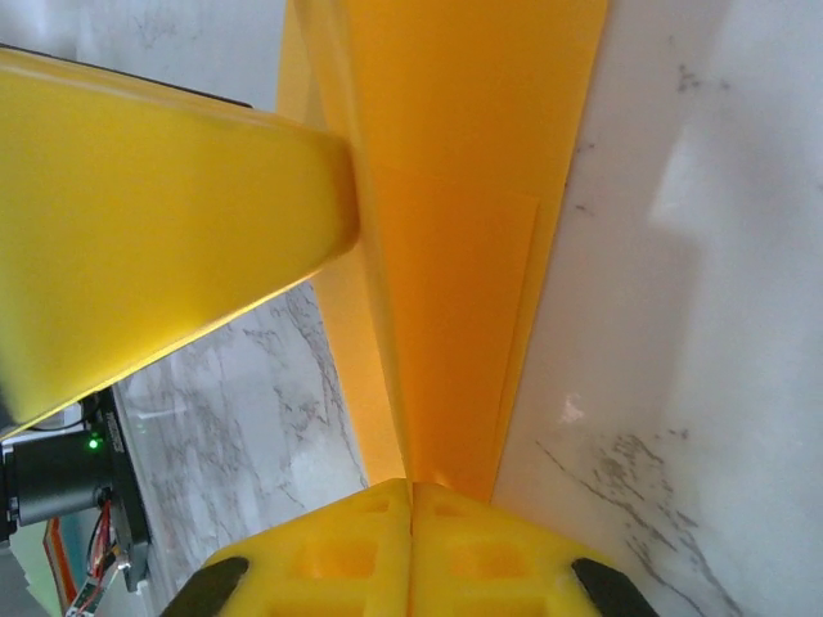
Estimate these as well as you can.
I need to move sideways to line up with the creased layers at (450, 193), and the move is 0.2 inches right.
The along-axis distance from the fingertips to the creased layers at (450, 193) works out to 0.5 inches.
